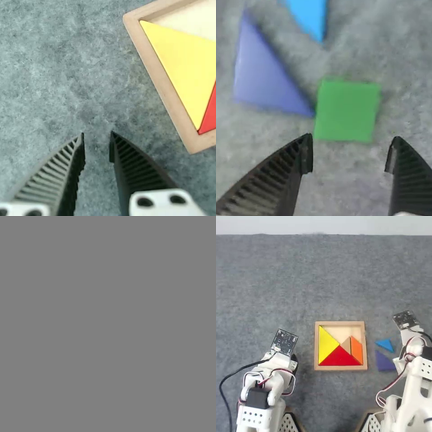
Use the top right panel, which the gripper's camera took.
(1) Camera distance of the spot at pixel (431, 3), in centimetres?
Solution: 13.9 cm.
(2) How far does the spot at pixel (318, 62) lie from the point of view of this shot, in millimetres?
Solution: 143 mm.
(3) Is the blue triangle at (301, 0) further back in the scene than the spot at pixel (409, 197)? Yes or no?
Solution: Yes.
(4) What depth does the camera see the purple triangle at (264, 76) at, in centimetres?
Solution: 13.4 cm.
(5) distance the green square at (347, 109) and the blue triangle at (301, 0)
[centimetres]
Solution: 6.3 cm.
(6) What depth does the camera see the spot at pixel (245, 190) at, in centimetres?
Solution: 8.9 cm.
